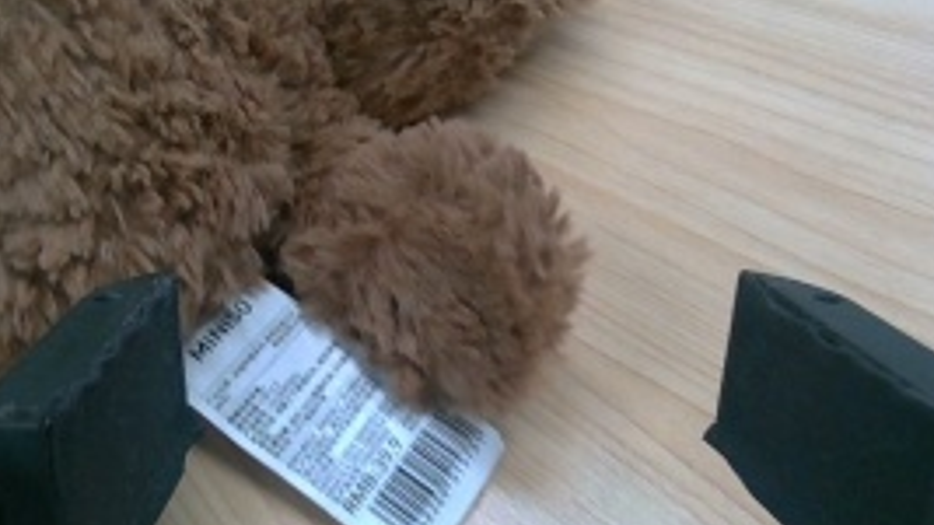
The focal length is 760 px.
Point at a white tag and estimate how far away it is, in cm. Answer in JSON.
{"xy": [348, 421], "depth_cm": 16.6}
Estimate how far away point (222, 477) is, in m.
0.175
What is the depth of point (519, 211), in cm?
14.2
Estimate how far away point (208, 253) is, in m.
0.158
